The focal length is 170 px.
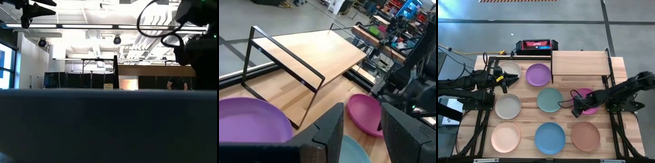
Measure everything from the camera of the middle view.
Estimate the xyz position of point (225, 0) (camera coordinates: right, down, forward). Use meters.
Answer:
(-1.573, -1.258, 2.812)

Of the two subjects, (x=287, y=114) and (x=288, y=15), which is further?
(x=288, y=15)

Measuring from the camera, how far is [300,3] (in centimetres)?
445.1

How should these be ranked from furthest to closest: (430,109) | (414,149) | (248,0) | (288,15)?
(288,15) → (248,0) → (430,109) → (414,149)

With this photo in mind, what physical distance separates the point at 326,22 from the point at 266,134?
4.23 meters

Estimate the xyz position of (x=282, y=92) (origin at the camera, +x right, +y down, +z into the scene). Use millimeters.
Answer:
(-134, 34, 529)

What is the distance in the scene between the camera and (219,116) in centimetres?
38.2

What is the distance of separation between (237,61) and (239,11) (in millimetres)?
1305

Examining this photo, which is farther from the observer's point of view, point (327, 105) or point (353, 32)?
point (353, 32)

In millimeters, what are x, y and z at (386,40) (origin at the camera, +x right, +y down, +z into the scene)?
(652, -448, 1781)

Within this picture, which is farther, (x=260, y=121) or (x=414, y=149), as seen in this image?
(x=260, y=121)

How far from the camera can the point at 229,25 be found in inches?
90.78

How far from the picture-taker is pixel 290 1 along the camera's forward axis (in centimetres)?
408.9

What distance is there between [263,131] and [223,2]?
302.0 centimetres

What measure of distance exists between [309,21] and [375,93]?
340.2 centimetres

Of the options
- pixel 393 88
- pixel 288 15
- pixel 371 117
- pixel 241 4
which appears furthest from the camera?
pixel 288 15

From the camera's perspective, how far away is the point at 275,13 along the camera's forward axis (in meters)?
3.31

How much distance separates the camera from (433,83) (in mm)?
398

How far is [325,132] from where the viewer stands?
0.07m

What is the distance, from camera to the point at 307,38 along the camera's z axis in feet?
1.82

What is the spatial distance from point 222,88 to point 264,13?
3025 millimetres

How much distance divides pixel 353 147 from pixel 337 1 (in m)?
4.82

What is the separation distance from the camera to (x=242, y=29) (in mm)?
2378
